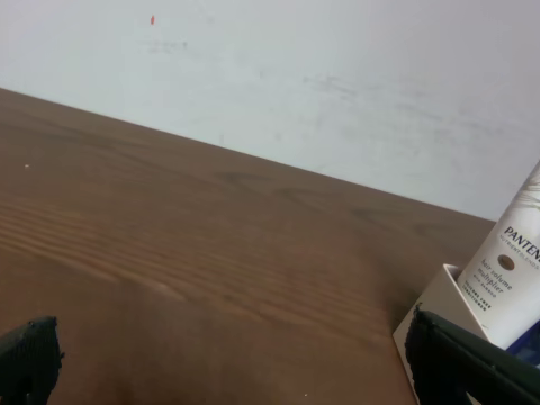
Q1. Estimate the straight-line distance from the gripper tips to the Pantene tube. Answer in cm.
A1. 23.1 cm.

